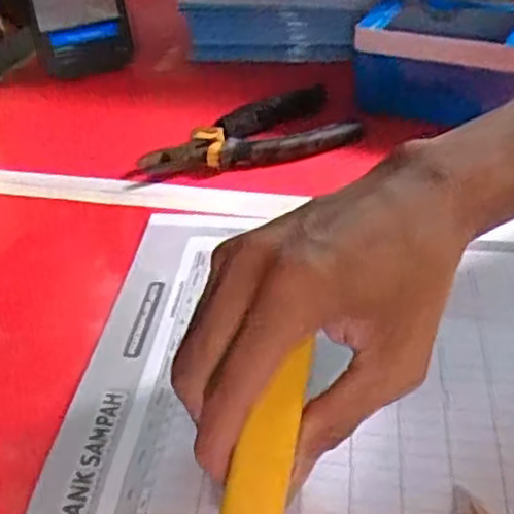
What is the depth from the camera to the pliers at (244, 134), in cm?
51.7
